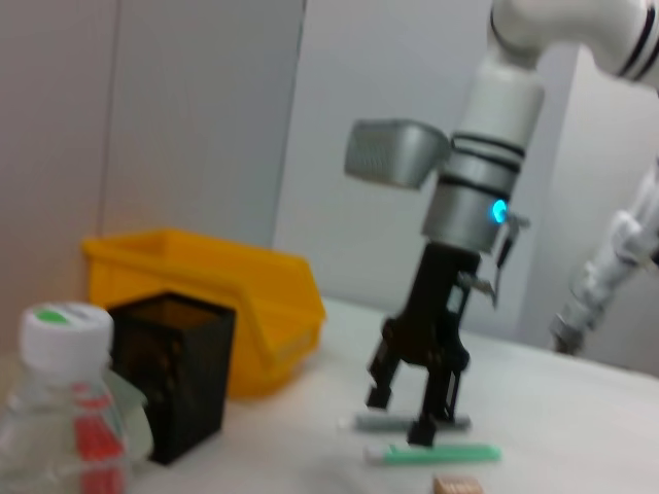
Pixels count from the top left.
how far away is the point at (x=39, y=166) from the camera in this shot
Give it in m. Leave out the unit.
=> 0.548
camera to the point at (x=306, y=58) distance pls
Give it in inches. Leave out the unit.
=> 38.0
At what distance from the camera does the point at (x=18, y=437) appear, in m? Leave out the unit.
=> 0.236
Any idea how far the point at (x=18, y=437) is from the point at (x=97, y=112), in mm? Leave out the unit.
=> 426
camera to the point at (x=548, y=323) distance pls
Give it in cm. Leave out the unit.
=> 259.7
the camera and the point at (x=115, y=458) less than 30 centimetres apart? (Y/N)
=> Y
